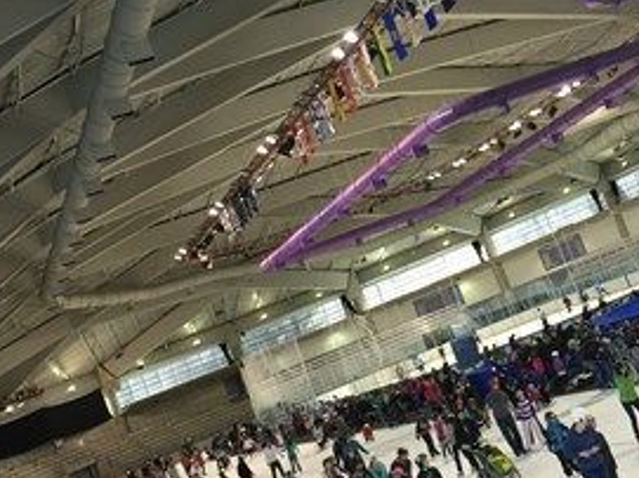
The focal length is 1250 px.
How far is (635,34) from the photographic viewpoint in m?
45.9

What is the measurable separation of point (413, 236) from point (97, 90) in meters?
55.7

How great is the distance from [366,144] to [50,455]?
37619 millimetres

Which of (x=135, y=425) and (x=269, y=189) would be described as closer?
(x=269, y=189)

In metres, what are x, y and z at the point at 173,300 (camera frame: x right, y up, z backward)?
(-7.50, -3.14, -66.78)

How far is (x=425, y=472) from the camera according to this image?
19246 mm

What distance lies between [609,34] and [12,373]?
43.6 metres

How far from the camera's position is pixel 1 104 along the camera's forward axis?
25190 mm

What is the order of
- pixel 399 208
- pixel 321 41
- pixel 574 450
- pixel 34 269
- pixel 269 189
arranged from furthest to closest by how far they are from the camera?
1. pixel 399 208
2. pixel 269 189
3. pixel 34 269
4. pixel 321 41
5. pixel 574 450

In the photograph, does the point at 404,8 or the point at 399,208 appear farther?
the point at 399,208

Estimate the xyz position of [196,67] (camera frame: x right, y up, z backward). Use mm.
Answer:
(-2497, 3549, -26023)

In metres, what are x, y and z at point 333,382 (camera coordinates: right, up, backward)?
(0.67, -6.18, -54.74)

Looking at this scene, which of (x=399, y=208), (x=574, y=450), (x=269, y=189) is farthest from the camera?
(x=399, y=208)

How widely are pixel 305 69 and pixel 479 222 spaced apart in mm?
41846

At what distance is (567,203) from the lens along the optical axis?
74.4 meters

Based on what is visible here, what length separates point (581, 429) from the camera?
1491 cm

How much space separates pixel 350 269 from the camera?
79.0m

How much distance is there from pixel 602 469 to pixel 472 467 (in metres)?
9.30

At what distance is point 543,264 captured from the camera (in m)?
72.2

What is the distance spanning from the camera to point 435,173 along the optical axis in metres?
58.8

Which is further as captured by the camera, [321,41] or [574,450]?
[321,41]

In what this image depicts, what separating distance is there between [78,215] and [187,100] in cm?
446

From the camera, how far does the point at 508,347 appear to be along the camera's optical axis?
42.4 metres
